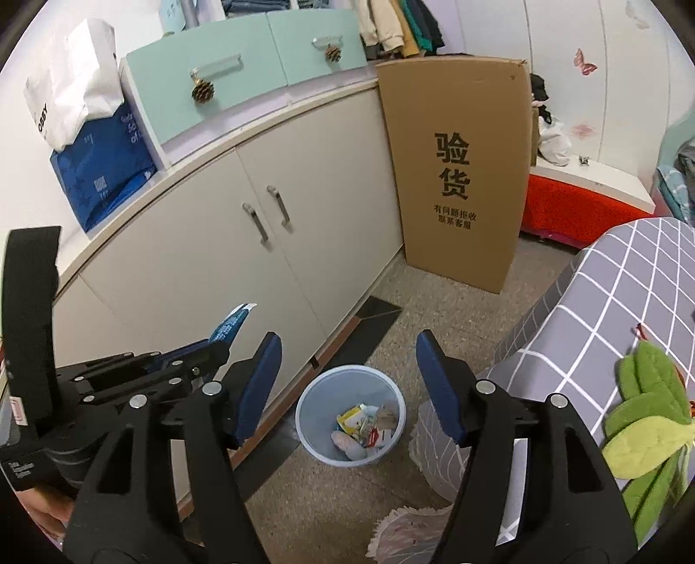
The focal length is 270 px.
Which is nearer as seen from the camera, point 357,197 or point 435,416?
point 435,416

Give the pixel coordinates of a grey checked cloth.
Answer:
(608, 313)

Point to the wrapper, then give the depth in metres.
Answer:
[230,326], 0.184 metres

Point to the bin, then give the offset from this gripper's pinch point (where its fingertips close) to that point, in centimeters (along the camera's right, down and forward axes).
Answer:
(349,414), offset (0.2, 39.2, 56.4)

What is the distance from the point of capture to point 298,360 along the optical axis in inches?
32.02

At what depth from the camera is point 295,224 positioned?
25.48 inches

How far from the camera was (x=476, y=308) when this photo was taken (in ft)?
3.058

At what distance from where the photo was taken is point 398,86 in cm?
64.0

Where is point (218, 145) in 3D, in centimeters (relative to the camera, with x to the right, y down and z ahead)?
(-24.5, -22.9, 42.7)

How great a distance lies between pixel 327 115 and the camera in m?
0.609

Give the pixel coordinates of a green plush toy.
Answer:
[643,412]

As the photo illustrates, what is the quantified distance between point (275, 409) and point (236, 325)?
29.65 inches

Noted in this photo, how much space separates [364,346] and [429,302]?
1.003 ft

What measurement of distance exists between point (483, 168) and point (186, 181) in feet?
2.469

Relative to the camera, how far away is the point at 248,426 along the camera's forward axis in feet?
0.227

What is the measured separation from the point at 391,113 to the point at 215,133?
0.519 m

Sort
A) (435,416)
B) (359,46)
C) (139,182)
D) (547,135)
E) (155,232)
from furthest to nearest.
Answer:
(547,135)
(359,46)
(139,182)
(155,232)
(435,416)

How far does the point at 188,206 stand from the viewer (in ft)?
1.380

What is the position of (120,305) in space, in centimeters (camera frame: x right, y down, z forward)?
(-41.1, 6.9, 34.8)

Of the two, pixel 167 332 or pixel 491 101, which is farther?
pixel 491 101

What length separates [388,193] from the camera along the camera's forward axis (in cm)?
94.2
